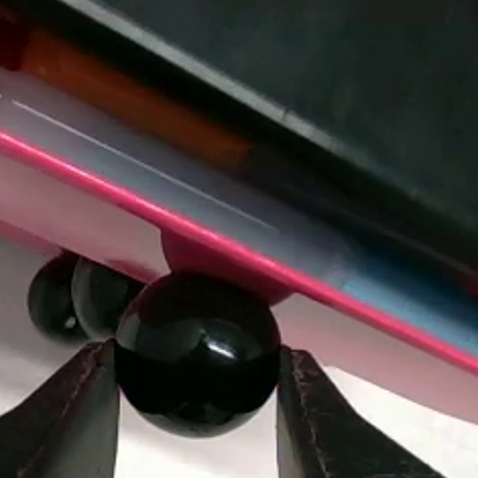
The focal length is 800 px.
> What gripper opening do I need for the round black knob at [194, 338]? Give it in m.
Around 0.029 m, I'd say.
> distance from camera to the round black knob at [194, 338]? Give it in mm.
The round black knob at [194, 338] sits about 136 mm away.
